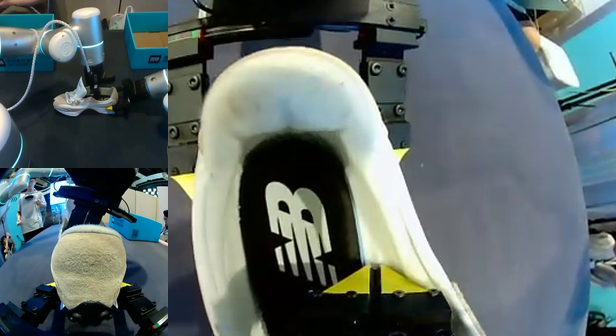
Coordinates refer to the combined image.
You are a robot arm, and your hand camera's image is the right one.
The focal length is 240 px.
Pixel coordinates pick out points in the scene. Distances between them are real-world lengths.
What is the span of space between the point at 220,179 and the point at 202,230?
18 mm

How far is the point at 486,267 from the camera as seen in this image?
0.654ft

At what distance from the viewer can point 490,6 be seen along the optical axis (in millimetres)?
333

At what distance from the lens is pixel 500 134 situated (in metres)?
0.246

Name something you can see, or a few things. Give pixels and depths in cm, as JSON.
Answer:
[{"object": "black insole", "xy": [293, 225], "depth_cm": 10.2}]

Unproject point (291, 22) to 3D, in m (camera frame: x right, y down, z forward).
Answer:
(-0.038, -0.058, 0.077)

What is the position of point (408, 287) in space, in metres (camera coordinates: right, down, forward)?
(0.007, 0.048, 0.090)

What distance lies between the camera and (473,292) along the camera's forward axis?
188 millimetres

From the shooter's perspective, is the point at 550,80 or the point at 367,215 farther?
the point at 550,80

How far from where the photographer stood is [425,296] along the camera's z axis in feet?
0.271

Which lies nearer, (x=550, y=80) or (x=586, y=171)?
(x=586, y=171)

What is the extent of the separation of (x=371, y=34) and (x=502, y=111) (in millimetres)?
212

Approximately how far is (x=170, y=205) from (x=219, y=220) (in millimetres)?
101

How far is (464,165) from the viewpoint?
213 millimetres

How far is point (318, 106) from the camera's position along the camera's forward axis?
0.196 feet

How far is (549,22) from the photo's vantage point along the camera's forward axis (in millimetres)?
1929

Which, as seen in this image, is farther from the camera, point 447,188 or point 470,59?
point 470,59

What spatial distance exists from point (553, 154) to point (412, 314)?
1.047 feet
